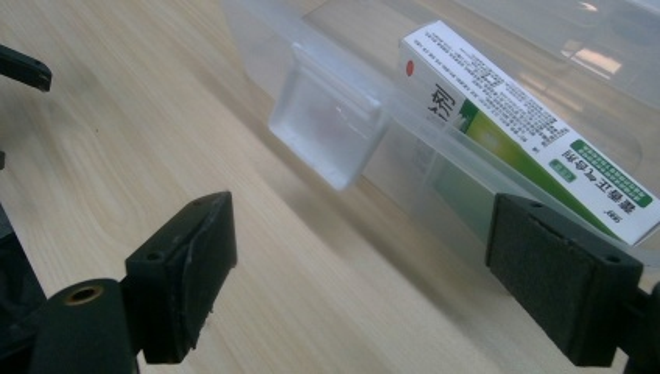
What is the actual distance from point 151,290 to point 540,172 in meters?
0.152

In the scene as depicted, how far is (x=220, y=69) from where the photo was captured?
0.310 meters

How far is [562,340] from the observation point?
0.072 metres

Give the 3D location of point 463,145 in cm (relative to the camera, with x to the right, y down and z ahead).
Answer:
(5.8, -1.8, 14.7)

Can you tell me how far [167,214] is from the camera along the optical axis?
0.248 meters

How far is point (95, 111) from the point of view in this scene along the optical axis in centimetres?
29.5

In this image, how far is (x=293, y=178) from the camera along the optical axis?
0.256m

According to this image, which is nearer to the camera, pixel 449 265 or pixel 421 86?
pixel 421 86

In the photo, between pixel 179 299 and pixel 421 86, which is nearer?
pixel 179 299

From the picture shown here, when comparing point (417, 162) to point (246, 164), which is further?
point (246, 164)

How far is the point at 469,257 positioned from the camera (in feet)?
0.709

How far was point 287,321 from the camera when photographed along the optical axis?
21.1cm

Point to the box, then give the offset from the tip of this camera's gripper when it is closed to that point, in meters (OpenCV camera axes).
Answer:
(531, 117), offset (0.084, -0.038, 0.042)

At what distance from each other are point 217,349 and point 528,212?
194mm

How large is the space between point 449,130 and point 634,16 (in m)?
0.312

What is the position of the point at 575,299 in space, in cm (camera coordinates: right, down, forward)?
(5.0, 2.3, 6.8)

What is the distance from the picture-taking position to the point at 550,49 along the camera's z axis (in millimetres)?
302

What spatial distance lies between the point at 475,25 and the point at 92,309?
361mm
